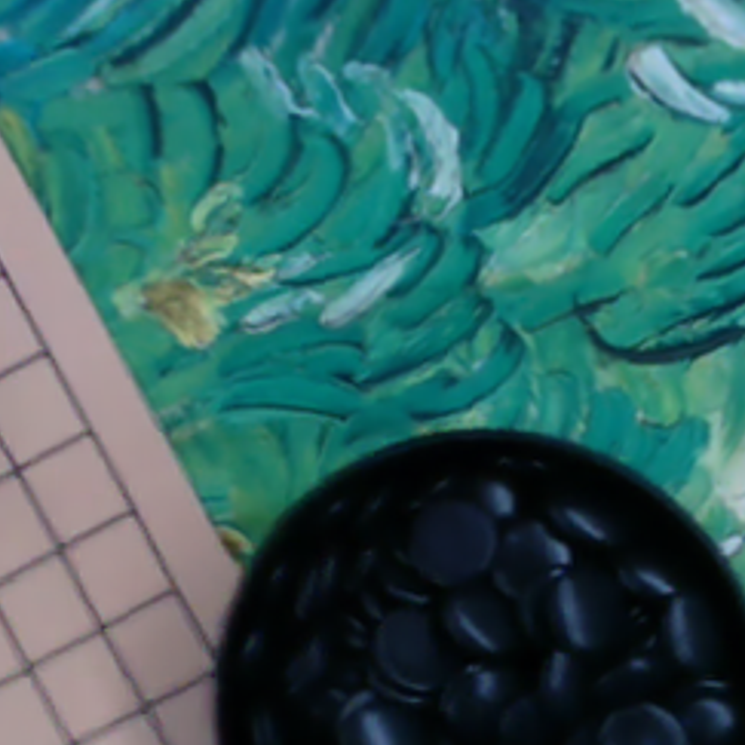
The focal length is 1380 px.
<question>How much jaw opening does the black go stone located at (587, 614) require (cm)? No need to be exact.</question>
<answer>approx. 2 cm</answer>
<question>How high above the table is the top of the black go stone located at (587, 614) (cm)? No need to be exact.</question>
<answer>approx. 4 cm</answer>
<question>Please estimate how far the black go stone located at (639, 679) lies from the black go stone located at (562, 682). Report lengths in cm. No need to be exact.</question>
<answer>approx. 2 cm</answer>
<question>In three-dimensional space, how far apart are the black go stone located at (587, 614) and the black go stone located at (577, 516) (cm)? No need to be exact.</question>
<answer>approx. 2 cm</answer>
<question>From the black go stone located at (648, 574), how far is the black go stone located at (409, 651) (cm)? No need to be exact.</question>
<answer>approx. 6 cm</answer>
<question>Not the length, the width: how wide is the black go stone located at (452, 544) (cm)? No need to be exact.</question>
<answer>approx. 2 cm</answer>
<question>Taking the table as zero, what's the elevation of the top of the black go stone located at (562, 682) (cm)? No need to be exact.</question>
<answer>approx. 4 cm</answer>
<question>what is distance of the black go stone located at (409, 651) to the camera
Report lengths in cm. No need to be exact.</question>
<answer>approx. 33 cm</answer>
